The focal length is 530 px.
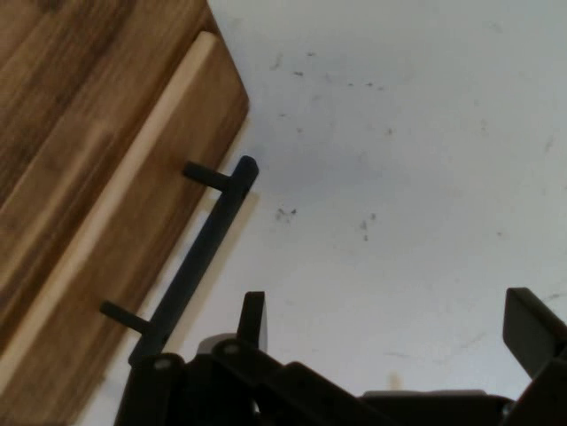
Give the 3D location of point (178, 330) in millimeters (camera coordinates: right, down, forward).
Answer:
(-89, 100, 454)

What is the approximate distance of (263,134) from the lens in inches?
20.08

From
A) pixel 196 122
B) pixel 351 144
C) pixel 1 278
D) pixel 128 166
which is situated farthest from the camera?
pixel 351 144

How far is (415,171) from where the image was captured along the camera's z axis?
1.526ft

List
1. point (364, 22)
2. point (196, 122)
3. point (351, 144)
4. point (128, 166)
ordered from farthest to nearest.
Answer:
point (364, 22), point (351, 144), point (196, 122), point (128, 166)

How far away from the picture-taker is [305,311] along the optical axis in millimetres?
439

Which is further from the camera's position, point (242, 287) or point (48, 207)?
point (242, 287)

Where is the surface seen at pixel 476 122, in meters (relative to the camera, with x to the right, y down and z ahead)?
(0.168, -0.079, 0.471)

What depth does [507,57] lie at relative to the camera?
0.489 m

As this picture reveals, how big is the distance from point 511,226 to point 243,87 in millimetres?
257

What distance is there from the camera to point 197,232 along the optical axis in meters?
0.482

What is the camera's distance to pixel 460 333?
1.342 feet

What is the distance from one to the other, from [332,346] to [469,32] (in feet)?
1.042

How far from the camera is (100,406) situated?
44.1 cm

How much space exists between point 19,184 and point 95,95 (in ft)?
0.266

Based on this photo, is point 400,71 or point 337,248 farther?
point 400,71

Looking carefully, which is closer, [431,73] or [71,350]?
[71,350]

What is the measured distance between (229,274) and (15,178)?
182 mm

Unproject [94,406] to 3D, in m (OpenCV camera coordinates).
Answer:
(-0.155, 0.158, 0.442)

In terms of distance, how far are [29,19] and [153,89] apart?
0.408 ft

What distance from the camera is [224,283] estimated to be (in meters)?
0.462

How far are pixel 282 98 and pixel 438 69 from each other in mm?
147

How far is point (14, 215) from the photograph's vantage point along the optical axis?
36.2 centimetres
